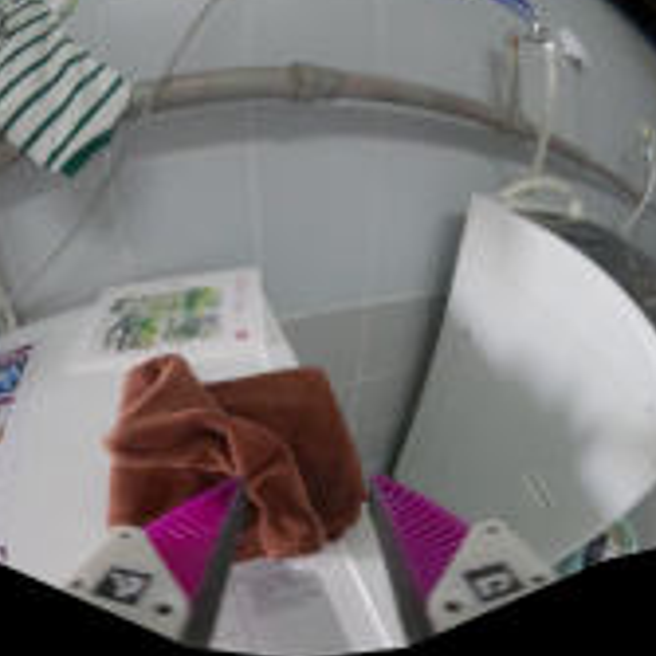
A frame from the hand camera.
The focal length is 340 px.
Input: Let me know the depth of point (49, 351). Answer in a sentence.
Output: The camera sees point (49, 351) at a depth of 33.5 centimetres.
Input: Point (320, 178) vs point (174, 139), which is nearer the lens? Answer in a sentence.
Output: Checking point (320, 178) against point (174, 139), the one with less depth is point (174, 139).
Input: Of point (280, 347) and point (261, 465), which sits deeper in the scene? Answer in a sentence.
Output: Comparing point (261, 465) and point (280, 347), the more distant object is point (280, 347).
Input: closest to cam between point (555, 198) and point (453, 104)? Answer in a sentence.
Output: Of point (555, 198) and point (453, 104), nearest the camera position is point (453, 104).
Input: Checking: how far is point (174, 139) from point (49, 351)? Answer in a sentence.
Output: From point (174, 139) to point (49, 351) it is 32.5 centimetres.
